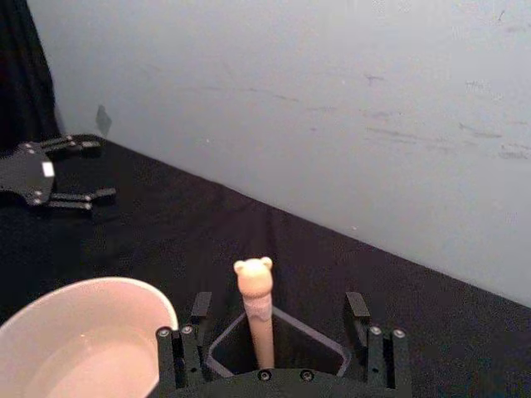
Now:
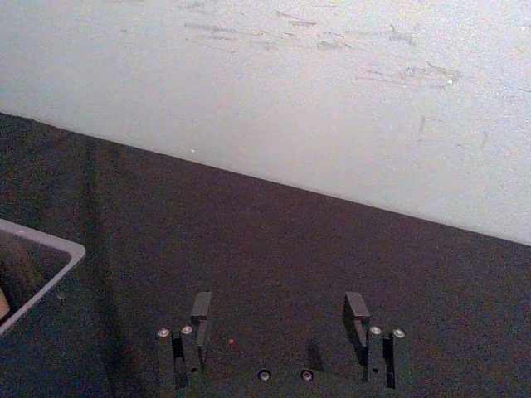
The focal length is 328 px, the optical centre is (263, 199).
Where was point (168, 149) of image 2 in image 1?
[332, 223]
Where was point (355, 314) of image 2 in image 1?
on the gripper
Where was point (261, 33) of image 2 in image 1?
[441, 140]
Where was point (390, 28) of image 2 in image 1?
out of view
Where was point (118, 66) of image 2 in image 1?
[302, 155]
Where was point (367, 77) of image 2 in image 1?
out of view
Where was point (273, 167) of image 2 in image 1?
[434, 253]
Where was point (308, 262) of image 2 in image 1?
[479, 364]
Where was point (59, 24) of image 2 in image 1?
[263, 122]
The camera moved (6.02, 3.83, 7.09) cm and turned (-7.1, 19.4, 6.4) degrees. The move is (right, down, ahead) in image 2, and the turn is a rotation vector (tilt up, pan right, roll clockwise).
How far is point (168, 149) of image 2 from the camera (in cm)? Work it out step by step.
In image 1: (332, 223)
Lens distortion: small
With the camera's turn undone = (332, 223) rotated by (7.1, -19.4, -6.4) degrees = (220, 180)
Shift in x = 220 − 168 = 52 px
Pixels from centre = 220 − 263 = -43 px
Depth = (focal length × move right − pixels from centre × move ahead) ÷ shift = (328 × 6.02 − (-43) × 7.09) ÷ 52 = (1974.56 − (-304.87)) ÷ 52 = 2279.43 ÷ 52 = 43.8 cm
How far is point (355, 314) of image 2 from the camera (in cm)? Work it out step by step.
In image 1: it moves with the camera, so can't triangulate
Depth by eye ≈ 14.5 cm
